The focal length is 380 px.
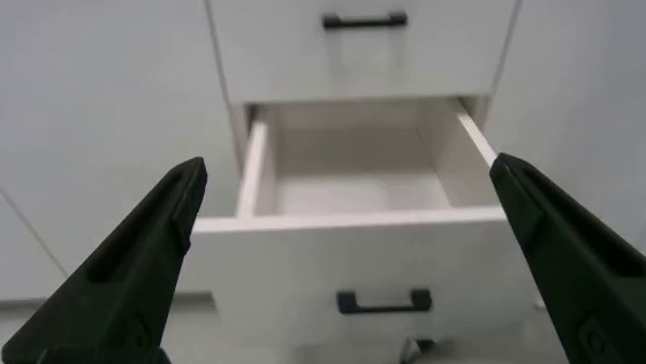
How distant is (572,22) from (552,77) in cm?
7.5

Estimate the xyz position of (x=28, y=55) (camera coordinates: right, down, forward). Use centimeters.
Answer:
(-37.0, -15.8, 47.3)

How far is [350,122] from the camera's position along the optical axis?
758mm

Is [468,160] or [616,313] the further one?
[468,160]

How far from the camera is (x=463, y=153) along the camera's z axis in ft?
1.814

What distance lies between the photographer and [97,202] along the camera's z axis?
0.619 meters

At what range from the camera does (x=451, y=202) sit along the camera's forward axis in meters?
0.620

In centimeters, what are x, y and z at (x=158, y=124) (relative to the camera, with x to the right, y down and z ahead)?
(-23.5, -8.1, 53.8)

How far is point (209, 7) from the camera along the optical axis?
450 millimetres

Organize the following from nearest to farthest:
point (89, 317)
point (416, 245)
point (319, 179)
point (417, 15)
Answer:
point (89, 317)
point (416, 245)
point (417, 15)
point (319, 179)

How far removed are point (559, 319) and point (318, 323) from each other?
0.365 m

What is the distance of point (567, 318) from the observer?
90 mm

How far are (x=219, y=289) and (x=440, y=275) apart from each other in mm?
226

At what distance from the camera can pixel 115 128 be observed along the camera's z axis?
0.539m

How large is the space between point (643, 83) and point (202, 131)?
65.2 centimetres

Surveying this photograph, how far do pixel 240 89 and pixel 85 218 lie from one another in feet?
1.214

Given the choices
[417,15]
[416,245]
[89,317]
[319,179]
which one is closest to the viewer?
[89,317]

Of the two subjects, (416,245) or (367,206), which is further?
(367,206)

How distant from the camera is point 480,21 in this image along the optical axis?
479mm

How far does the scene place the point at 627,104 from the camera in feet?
1.864

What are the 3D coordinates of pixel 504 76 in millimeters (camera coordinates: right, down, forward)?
(256, -148, 528)

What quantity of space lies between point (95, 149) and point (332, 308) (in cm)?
42.3

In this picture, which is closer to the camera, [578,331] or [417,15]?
[578,331]
